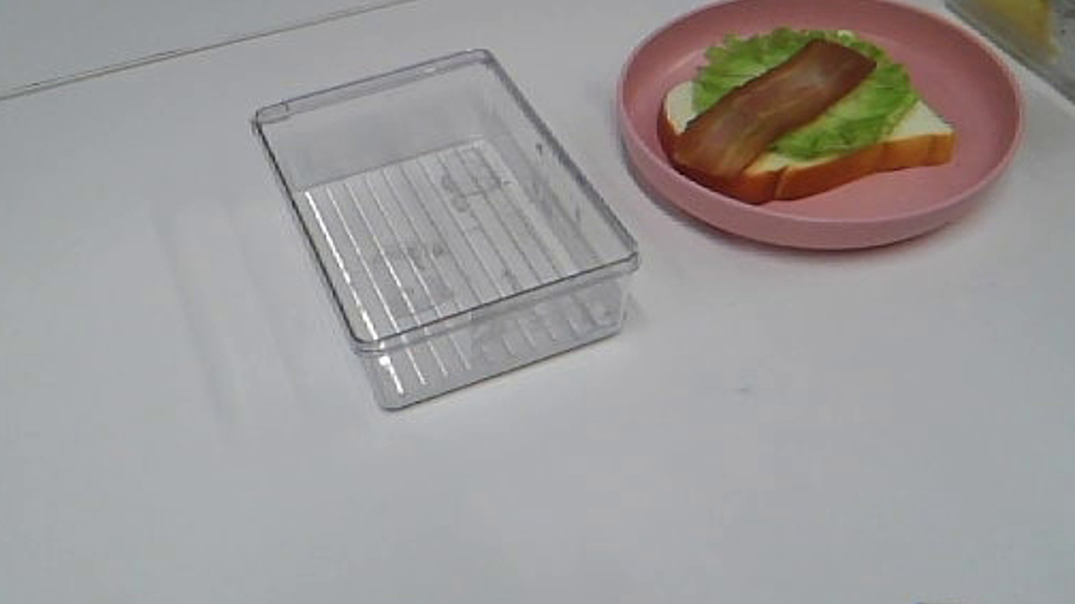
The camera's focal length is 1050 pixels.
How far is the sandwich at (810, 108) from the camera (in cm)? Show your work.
Physical size: about 13.4 cm
Edge pixels: (659, 135), (915, 91)
Apparent size = sqrt((915 - 659)^2 + (135 - 91)^2) = 260 px
Distance = focal length * physical size / apparent size = 1050 * 13.4 / 260 = 54.1 cm
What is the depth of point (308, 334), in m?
0.51
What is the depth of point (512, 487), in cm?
44.2
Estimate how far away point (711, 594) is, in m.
0.41
